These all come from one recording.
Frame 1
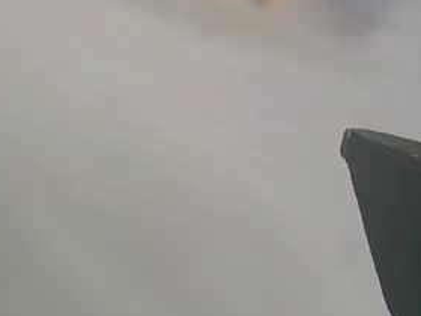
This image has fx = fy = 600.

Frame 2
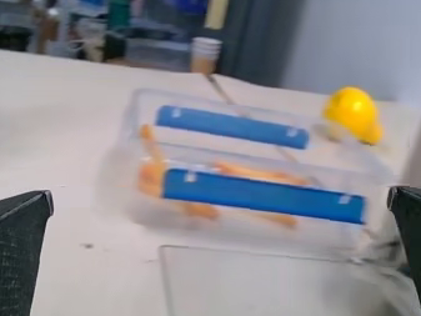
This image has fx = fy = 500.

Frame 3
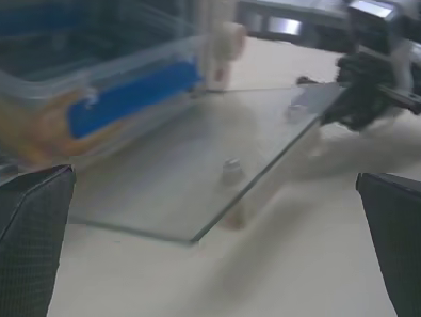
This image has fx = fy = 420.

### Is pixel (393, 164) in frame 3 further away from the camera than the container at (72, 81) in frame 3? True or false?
True.

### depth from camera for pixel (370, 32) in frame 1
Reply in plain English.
Around 222 mm.

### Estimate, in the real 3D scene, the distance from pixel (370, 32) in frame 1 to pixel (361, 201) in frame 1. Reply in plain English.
136 mm or so.

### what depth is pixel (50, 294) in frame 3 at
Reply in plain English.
It's about 84 mm away.

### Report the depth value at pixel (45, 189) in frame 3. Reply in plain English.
Somewhere near 80 mm.

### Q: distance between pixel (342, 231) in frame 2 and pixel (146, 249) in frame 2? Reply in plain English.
Approximately 167 mm.

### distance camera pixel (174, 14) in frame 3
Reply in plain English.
372 mm or so.

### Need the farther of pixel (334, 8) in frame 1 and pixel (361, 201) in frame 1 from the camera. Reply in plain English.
Pixel (334, 8) in frame 1 sits farther back.

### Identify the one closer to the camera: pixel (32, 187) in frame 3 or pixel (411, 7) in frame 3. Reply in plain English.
Pixel (32, 187) in frame 3 is in front.

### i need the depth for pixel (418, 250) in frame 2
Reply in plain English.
It's roughly 92 mm from the lens.

